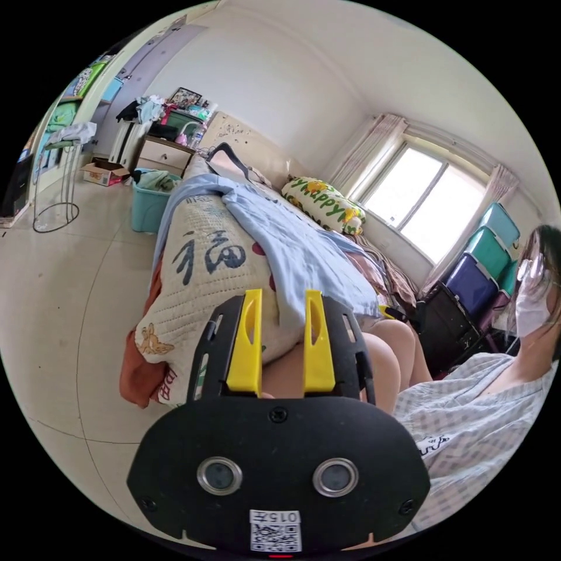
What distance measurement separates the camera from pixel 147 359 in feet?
0.568

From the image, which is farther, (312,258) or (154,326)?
(312,258)

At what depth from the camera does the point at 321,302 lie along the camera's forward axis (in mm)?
103

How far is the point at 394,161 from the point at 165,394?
325.5cm

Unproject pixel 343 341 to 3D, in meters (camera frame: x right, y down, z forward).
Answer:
(0.031, 0.028, 0.078)

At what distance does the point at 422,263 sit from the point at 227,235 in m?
2.063

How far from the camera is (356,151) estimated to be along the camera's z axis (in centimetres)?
186.7

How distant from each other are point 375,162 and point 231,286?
275.0cm

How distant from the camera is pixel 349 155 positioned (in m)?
1.930

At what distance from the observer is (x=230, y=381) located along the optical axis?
0.061m

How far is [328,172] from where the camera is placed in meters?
2.242

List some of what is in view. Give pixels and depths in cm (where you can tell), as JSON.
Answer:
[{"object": "quilted bed cover", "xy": [198, 274], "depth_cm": 17.3}, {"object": "light blue long sleeve", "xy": [304, 256]}, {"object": "bright window", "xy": [421, 198]}, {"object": "teal tub", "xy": [146, 198], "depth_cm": 61.6}, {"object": "tiled floor", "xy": [65, 292]}, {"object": "flowered pillow", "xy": [324, 201], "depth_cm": 168.9}]

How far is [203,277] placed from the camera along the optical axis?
0.172m

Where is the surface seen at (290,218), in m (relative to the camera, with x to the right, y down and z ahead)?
(0.032, -0.283, 0.654)

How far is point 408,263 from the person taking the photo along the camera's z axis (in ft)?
5.098

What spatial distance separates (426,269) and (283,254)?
1993 mm

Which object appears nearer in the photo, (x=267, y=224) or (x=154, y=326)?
(x=154, y=326)

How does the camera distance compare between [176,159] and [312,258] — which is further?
[176,159]
